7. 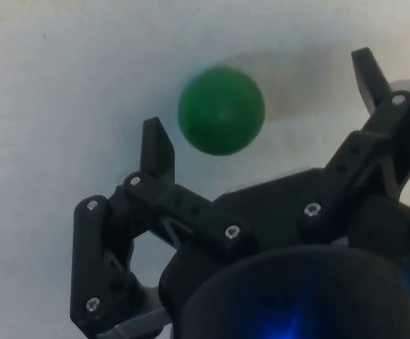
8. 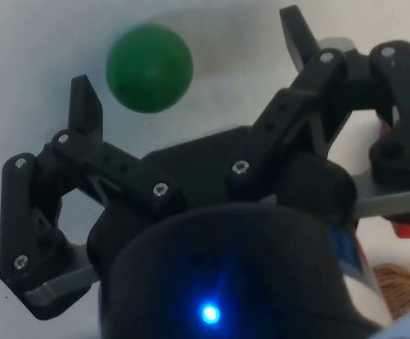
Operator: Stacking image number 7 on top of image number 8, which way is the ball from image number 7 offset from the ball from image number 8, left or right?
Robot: right
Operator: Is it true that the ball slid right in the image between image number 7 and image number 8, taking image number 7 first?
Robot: no
